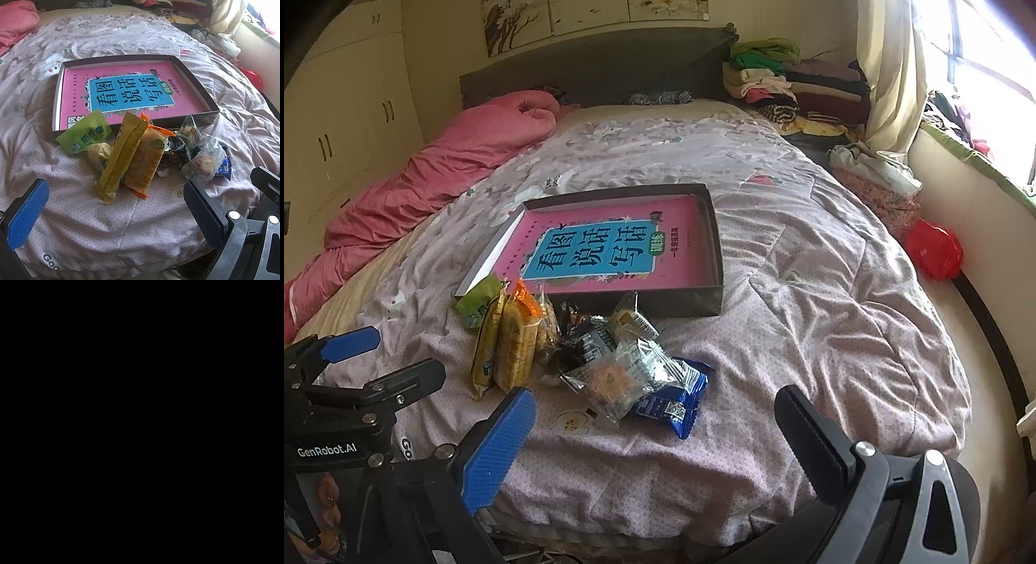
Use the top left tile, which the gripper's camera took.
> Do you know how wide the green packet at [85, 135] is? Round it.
4 cm
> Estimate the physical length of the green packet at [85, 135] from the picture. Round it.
8 cm
